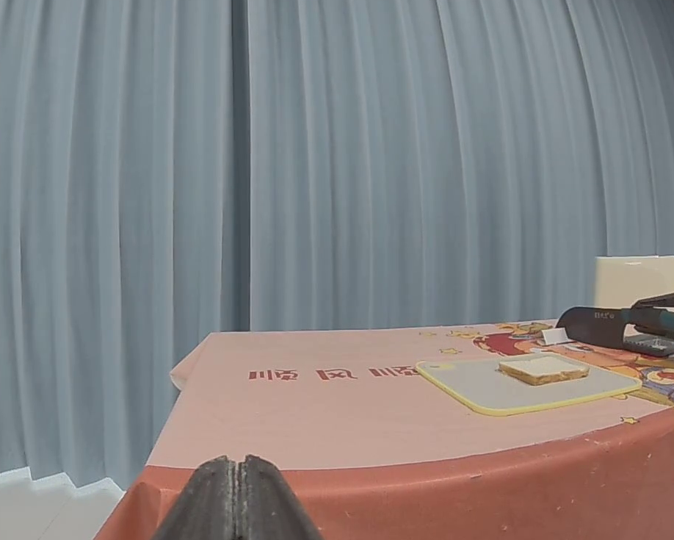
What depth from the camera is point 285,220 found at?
1310mm

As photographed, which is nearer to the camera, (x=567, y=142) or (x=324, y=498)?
(x=324, y=498)

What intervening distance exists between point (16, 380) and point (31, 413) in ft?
0.485

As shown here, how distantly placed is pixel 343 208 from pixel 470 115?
26.02 inches

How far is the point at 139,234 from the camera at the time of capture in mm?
1196

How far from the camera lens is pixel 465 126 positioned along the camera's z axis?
1474 millimetres

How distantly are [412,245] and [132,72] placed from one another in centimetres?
121.0

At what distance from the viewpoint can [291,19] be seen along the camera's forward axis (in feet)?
4.256

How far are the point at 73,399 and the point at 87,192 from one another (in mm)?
787

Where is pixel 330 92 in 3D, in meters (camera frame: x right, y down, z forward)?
(-0.002, -0.646, 1.348)

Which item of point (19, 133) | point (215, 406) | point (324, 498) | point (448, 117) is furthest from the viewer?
point (448, 117)

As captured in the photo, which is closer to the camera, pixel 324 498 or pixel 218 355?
pixel 324 498

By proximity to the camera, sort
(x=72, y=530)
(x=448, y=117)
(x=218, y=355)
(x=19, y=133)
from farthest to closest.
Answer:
(x=448, y=117) → (x=19, y=133) → (x=72, y=530) → (x=218, y=355)

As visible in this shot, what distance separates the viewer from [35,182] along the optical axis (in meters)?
1.086

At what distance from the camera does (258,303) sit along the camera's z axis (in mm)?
1262

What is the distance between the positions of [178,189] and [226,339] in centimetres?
70.1

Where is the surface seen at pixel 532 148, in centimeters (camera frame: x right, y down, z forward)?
(84.6, -49.5, 156.9)

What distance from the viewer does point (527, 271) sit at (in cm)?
159.6

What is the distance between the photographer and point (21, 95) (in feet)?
3.386

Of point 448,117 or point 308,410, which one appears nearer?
point 308,410

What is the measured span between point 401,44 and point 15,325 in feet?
6.091

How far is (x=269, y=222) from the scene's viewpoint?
1276mm

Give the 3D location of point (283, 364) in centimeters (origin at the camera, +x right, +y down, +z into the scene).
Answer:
(-7.8, 14.4, 56.8)
